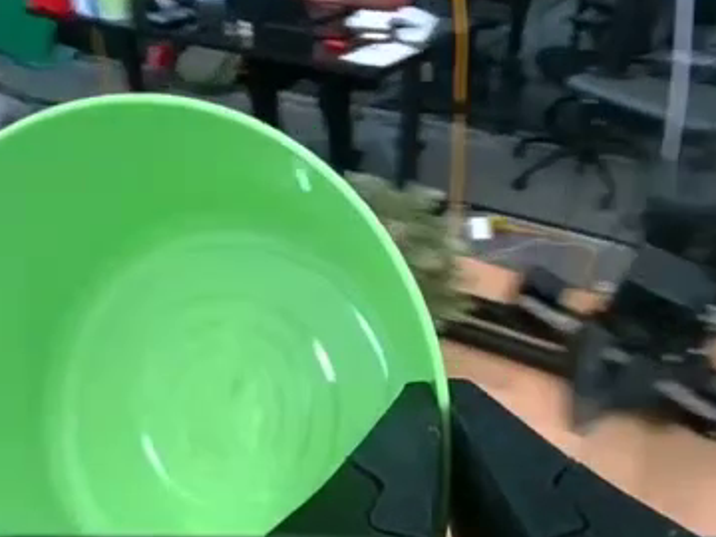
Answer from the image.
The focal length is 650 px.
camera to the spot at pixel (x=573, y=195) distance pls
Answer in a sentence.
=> The spot at pixel (x=573, y=195) has a depth from the camera of 271.2 centimetres.
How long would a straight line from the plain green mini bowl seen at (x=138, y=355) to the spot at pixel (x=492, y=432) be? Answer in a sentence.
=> The plain green mini bowl seen at (x=138, y=355) and the spot at pixel (x=492, y=432) are 10.3 centimetres apart.
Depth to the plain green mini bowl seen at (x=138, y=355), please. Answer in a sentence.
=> From the viewpoint of this photo, the plain green mini bowl seen at (x=138, y=355) is 15.7 centimetres away.
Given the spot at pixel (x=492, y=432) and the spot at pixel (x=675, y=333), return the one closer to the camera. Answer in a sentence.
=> Between the spot at pixel (x=492, y=432) and the spot at pixel (x=675, y=333), the one closer to the camera is the spot at pixel (x=492, y=432).
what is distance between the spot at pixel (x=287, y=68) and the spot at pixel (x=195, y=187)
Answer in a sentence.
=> distance from the spot at pixel (x=287, y=68) to the spot at pixel (x=195, y=187) is roughly 245.1 centimetres
